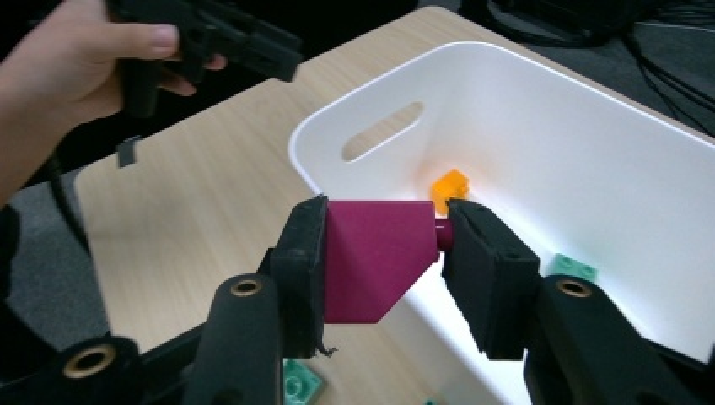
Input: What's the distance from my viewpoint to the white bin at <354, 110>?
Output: 26.1 cm
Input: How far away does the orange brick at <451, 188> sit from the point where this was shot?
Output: 33.5 cm
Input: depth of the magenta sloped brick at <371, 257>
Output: 9.3 cm
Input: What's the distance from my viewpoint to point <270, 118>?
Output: 47.8 cm
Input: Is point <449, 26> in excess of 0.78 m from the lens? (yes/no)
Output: No
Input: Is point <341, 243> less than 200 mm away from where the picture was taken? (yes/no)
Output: Yes
